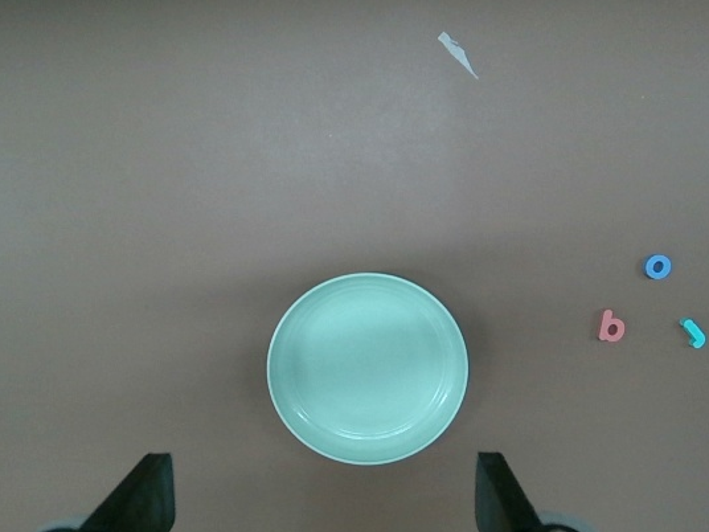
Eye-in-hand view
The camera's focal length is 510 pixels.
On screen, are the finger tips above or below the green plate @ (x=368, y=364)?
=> below
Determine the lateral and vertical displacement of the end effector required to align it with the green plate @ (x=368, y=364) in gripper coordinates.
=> 2.0 centimeters right, 6.5 centimeters down
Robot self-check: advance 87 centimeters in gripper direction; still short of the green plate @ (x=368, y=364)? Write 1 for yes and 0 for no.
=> 0
